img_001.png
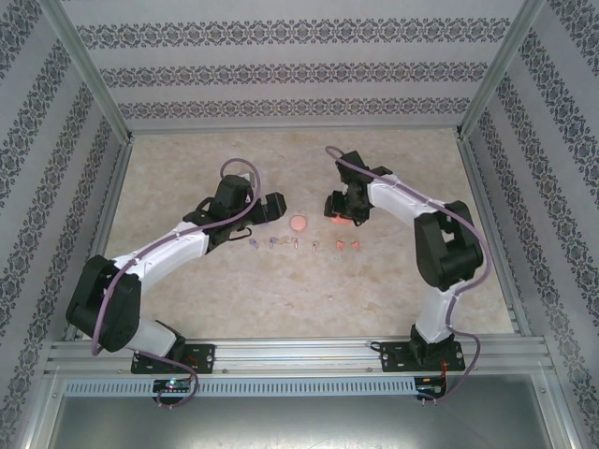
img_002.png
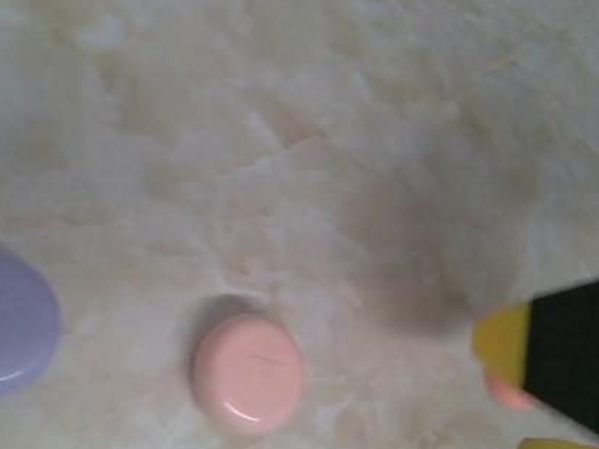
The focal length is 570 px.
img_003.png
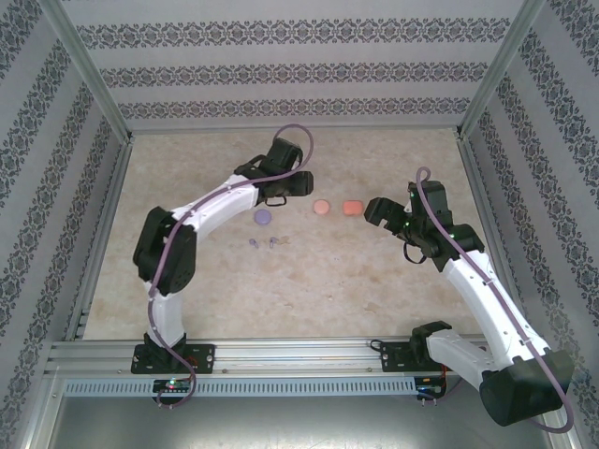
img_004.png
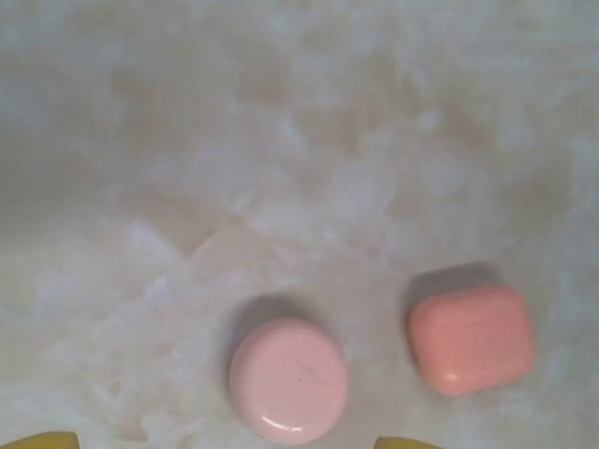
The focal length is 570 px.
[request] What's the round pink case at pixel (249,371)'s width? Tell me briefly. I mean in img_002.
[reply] The round pink case at pixel (249,371) measures 2 inches across.
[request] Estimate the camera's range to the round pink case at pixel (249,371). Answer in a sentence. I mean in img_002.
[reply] The estimated depth of the round pink case at pixel (249,371) from the camera is 9 inches.
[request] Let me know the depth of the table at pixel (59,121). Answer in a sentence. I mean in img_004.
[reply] The distance from the camera to the table at pixel (59,121) comes out to 9 inches.
